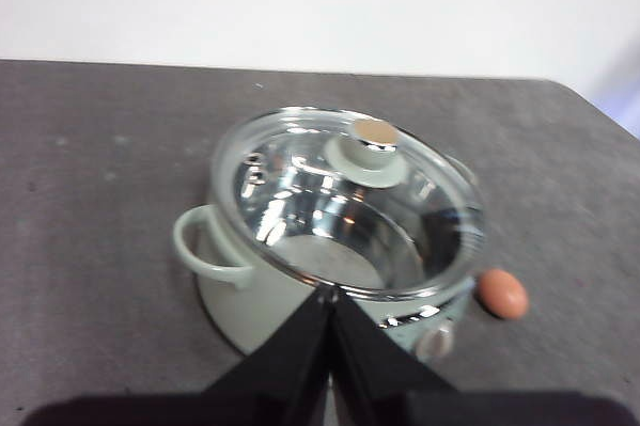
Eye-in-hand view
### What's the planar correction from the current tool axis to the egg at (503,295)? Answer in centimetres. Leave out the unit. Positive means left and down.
(-18.3, 19.7)

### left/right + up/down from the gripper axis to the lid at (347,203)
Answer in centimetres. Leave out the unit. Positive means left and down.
(-2.1, 11.3)

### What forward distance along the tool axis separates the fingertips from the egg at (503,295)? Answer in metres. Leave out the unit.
0.327

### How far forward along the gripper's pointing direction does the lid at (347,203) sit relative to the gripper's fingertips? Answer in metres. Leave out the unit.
0.376

